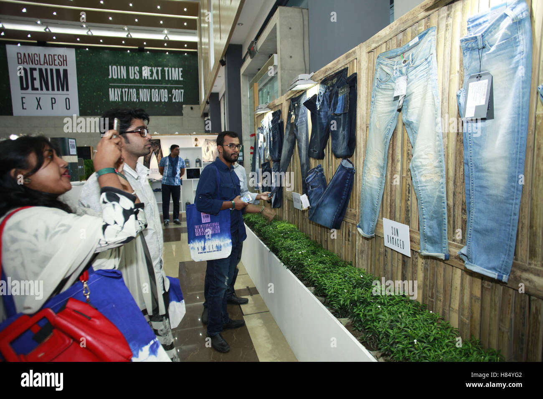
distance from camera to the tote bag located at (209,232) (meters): 2.64
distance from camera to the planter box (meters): 2.45
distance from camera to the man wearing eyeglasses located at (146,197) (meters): 1.76
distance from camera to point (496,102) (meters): 1.45
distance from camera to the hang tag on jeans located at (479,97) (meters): 1.49
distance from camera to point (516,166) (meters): 1.41
